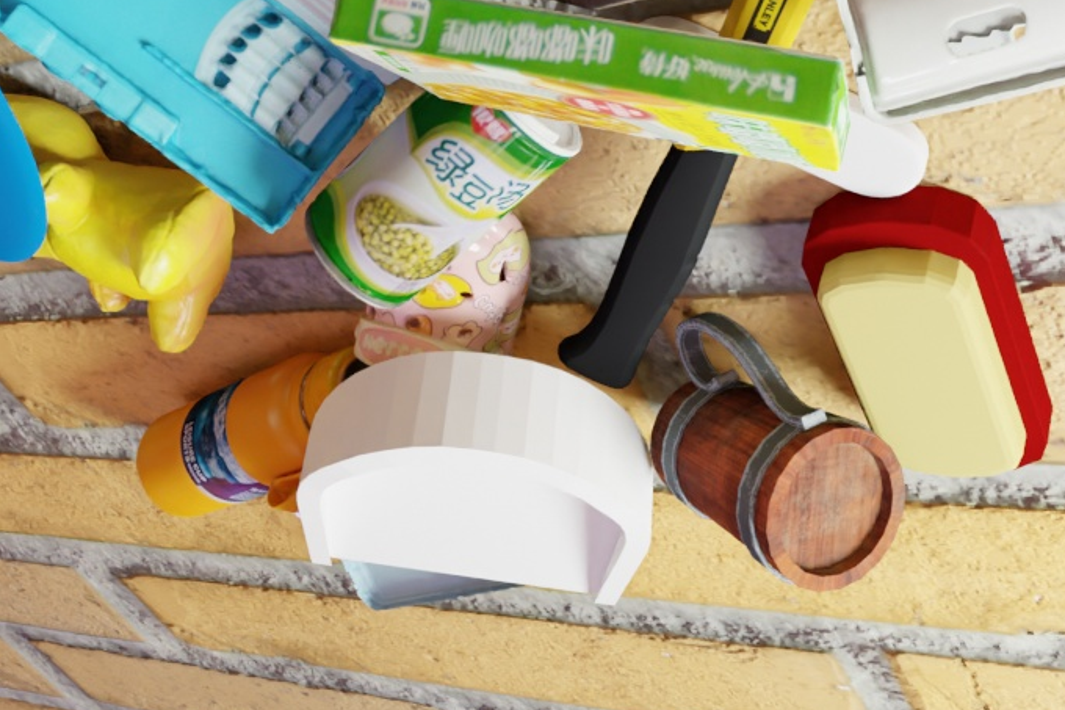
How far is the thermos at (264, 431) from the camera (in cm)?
92.5
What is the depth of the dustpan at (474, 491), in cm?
79.0
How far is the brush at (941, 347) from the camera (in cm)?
65.9
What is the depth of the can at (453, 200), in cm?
65.2
